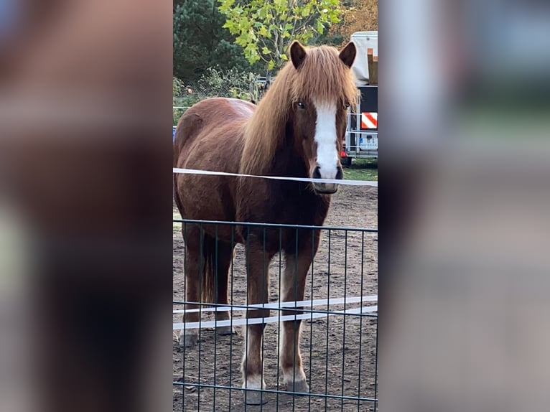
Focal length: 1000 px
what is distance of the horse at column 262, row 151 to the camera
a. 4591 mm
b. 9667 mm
a
